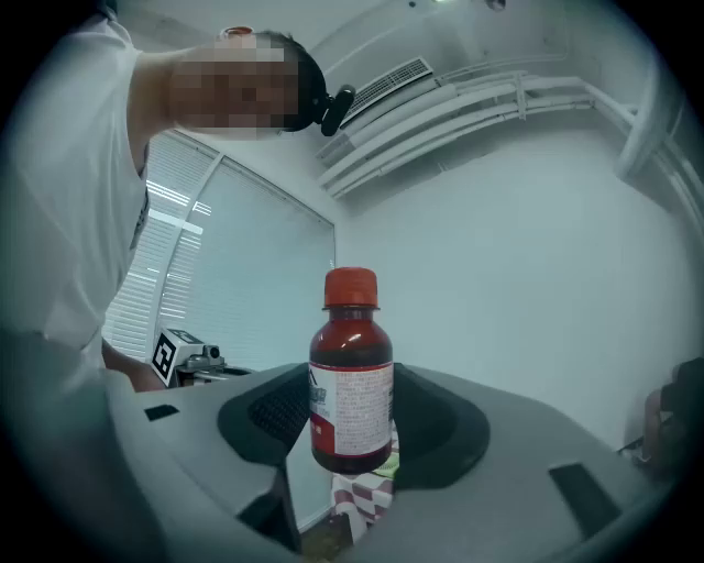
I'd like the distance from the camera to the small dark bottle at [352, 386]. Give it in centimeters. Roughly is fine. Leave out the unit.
7
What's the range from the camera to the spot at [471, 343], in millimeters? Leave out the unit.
878
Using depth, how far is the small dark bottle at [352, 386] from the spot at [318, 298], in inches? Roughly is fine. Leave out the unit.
43
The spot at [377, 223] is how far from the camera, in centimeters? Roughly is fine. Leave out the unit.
153
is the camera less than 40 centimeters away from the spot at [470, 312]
no
